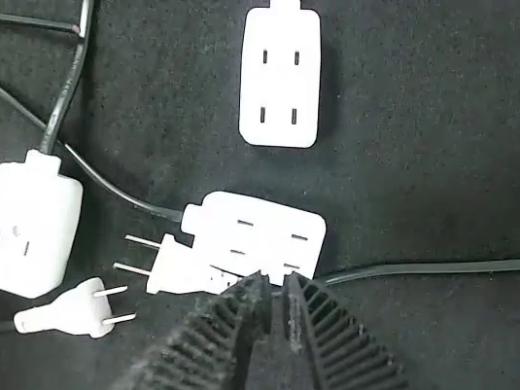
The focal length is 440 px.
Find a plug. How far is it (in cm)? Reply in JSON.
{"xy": [281, 53], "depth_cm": 16.4}
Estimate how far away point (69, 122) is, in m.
0.19
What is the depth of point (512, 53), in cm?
17.8
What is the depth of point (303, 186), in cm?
18.6
